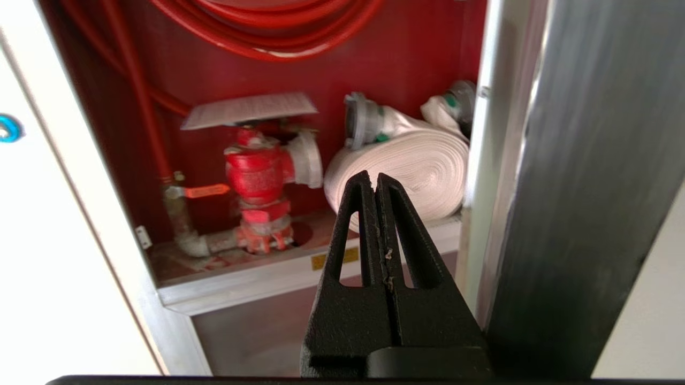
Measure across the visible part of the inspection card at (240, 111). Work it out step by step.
True span ≈ 19.8 cm
Opposite edges: (184, 120), (311, 100)
Apparent span = √((311 − 184)² + (120 − 100)²) = 129 px
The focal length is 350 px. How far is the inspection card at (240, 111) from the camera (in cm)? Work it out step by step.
Depth = focal length × true span / apparent span = 350 × 19.8 / 129 = 53.7 cm
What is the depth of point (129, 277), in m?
0.551
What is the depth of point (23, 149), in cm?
62.8
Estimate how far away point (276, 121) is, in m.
0.640
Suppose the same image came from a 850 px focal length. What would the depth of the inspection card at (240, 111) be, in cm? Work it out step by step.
Depth = focal length × true span / apparent span = 850 × 19.8 / 129 = 130.5 cm
